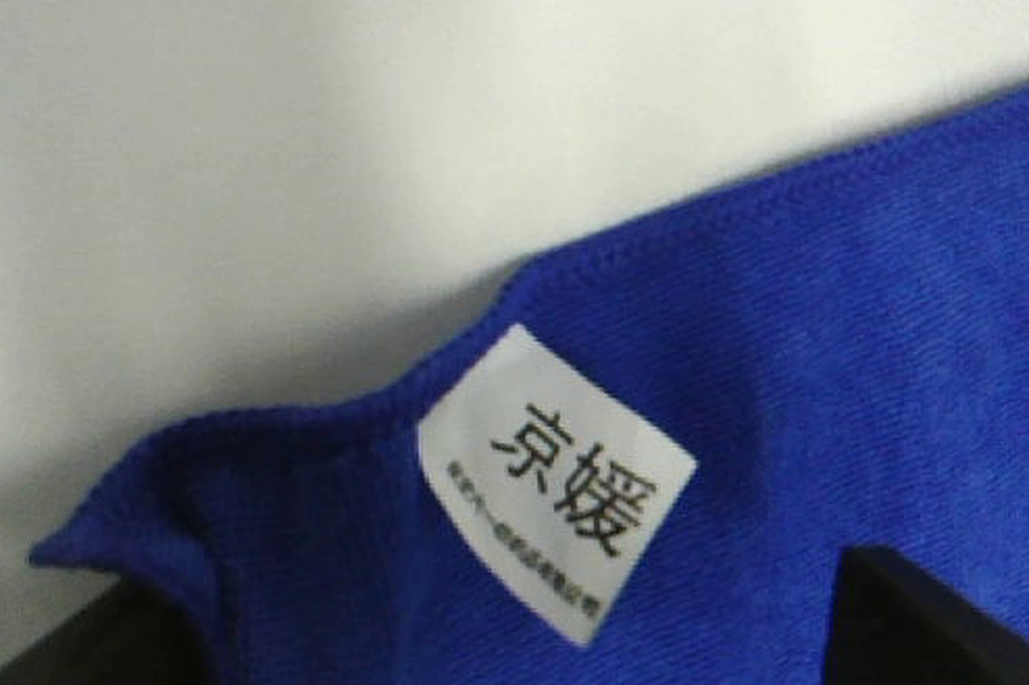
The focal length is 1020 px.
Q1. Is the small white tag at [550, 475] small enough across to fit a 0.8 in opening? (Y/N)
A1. N.

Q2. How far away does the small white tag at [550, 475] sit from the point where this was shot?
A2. Close to 131 mm.

